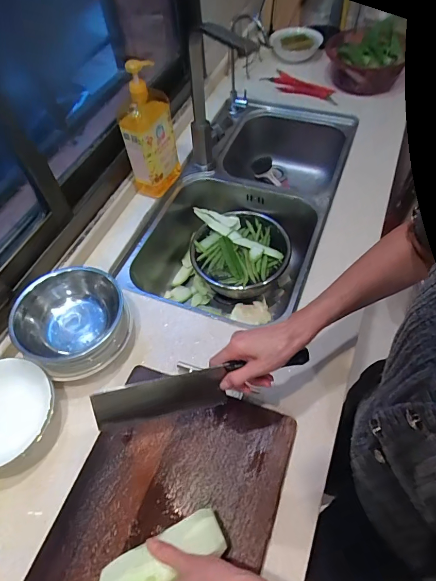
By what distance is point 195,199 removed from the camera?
1067mm

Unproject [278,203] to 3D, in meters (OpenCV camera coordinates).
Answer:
(0.168, -0.243, 1.028)

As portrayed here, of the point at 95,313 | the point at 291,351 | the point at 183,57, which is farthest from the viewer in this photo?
the point at 183,57

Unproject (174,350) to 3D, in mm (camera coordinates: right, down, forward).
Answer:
(-81, 112, 691)

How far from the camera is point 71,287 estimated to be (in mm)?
693

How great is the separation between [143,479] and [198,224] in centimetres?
75.7

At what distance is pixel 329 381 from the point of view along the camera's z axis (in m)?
0.638

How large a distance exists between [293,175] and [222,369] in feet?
3.130

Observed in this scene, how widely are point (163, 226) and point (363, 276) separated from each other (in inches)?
25.50

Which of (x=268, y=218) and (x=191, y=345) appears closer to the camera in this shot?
(x=191, y=345)

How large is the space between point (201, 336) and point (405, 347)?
435 mm

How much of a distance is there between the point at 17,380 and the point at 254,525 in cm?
44.3

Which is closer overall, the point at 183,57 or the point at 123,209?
the point at 123,209

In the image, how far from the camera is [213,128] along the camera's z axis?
3.215 feet

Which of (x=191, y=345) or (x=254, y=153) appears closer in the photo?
(x=191, y=345)

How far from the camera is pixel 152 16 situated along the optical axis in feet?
4.524

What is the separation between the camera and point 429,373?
0.939ft

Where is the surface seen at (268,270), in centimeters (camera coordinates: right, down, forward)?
(12.7, -5.1, 93.2)

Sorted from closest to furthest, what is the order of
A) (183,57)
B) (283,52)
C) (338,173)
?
(338,173), (183,57), (283,52)

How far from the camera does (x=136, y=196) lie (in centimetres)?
93.1

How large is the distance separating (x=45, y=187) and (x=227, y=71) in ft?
2.904

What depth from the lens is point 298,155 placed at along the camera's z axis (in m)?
1.202

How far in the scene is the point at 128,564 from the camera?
17.54 inches
